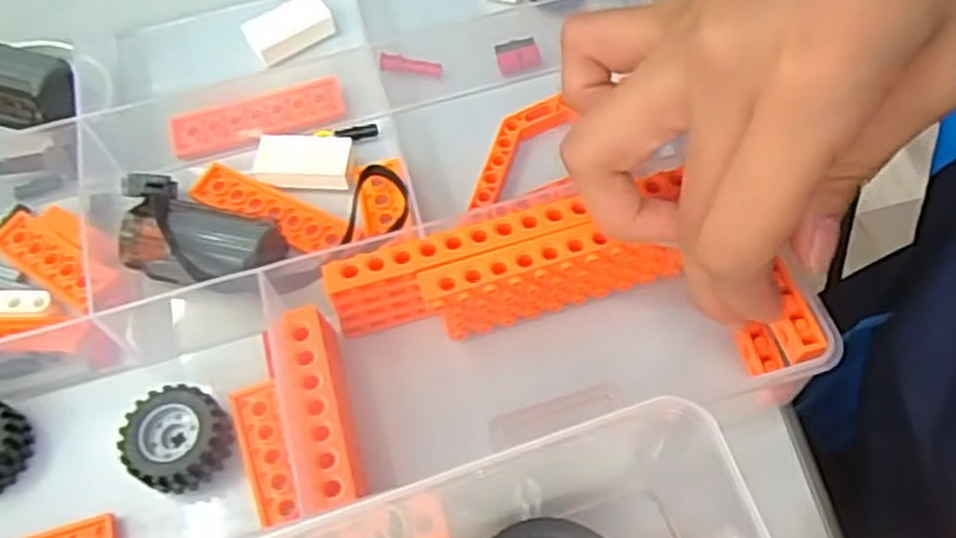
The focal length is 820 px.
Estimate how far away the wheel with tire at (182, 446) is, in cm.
24.7
